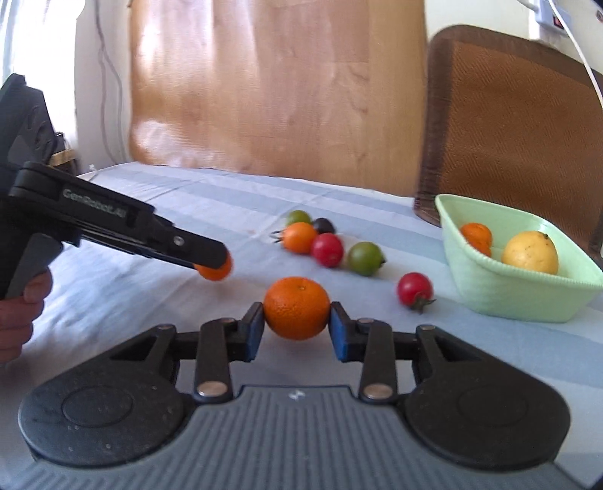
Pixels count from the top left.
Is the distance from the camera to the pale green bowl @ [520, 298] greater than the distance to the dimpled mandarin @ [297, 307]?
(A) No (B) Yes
(B) Yes
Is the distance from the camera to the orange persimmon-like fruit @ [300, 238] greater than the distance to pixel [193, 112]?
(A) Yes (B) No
(B) No
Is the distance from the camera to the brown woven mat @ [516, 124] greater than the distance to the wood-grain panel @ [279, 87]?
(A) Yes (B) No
(B) No
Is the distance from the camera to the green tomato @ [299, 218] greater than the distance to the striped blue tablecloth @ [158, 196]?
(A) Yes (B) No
(B) No
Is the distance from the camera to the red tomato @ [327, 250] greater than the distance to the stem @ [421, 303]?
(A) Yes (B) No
(A) Yes
